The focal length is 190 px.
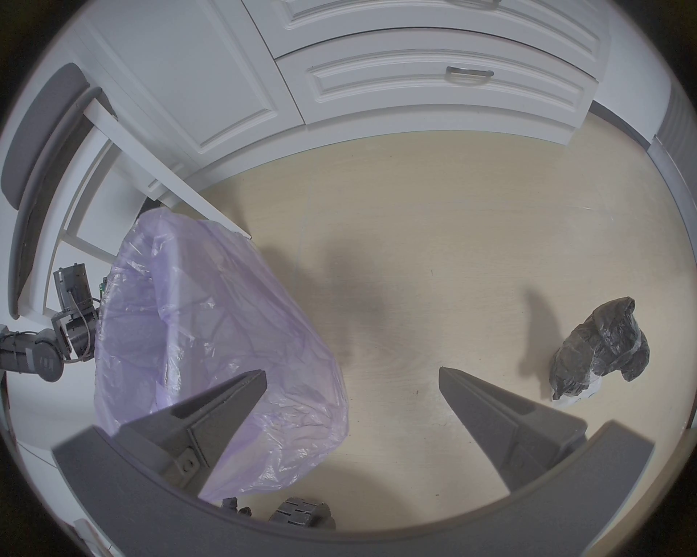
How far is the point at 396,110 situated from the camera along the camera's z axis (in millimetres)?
351

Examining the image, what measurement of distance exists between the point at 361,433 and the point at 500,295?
0.301 m

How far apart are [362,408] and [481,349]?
196 mm

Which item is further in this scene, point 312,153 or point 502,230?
point 312,153

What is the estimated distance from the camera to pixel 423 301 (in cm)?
27.7

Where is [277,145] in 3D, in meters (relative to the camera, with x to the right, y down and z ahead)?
(-0.206, -0.387, 0.457)

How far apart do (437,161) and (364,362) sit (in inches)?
17.31

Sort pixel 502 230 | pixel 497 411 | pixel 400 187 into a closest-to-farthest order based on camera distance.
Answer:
pixel 497 411, pixel 502 230, pixel 400 187

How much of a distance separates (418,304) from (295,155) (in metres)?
0.533

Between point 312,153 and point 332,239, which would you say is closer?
point 332,239

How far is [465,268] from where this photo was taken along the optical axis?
0.275 m

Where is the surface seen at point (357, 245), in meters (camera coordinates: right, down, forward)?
(0.016, -0.060, 0.338)

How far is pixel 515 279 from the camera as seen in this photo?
0.245 m

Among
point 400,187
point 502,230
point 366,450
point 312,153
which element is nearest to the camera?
point 366,450

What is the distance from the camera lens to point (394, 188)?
0.360 meters

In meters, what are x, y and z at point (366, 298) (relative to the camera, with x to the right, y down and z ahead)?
(0.029, 0.032, 0.303)

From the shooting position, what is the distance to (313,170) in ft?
1.446

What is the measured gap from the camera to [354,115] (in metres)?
0.375

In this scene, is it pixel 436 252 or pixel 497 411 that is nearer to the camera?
pixel 497 411

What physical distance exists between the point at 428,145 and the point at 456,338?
1.431 feet

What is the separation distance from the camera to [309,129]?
413 mm

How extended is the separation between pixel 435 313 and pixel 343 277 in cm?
16.1

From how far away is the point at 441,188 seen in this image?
0.333 meters
